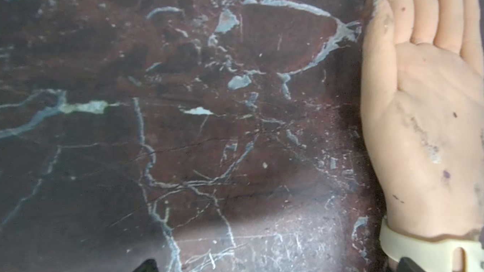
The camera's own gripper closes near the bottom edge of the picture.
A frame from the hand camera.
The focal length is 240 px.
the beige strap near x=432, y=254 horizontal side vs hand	Right
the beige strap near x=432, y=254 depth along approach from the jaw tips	20 mm
